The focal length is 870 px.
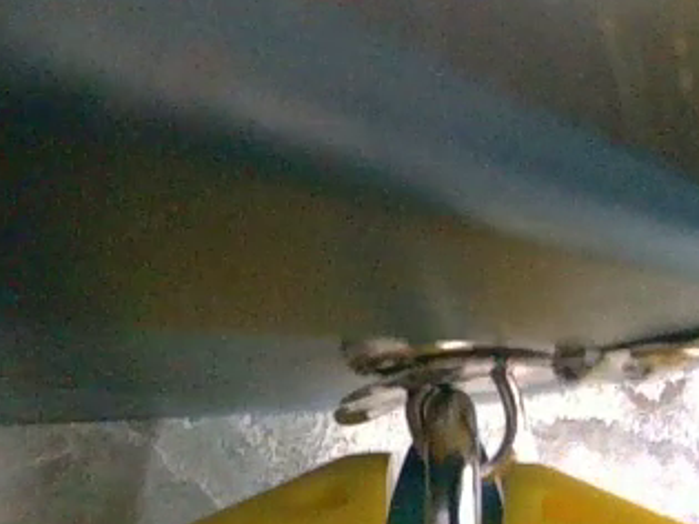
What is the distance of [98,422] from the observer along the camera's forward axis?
0.096 metres

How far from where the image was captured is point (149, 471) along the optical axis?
0.327 feet

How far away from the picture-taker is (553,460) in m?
0.164

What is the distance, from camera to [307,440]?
0.118 metres

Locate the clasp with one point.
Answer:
[562, 360]

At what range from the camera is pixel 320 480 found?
85 millimetres

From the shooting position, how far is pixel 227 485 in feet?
0.351

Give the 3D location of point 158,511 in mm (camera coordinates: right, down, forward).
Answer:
(-20, 27, 99)

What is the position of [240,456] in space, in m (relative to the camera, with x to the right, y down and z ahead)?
(-0.013, 0.023, 0.109)

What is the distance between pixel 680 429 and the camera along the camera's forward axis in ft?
0.697

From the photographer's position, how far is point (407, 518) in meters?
0.077
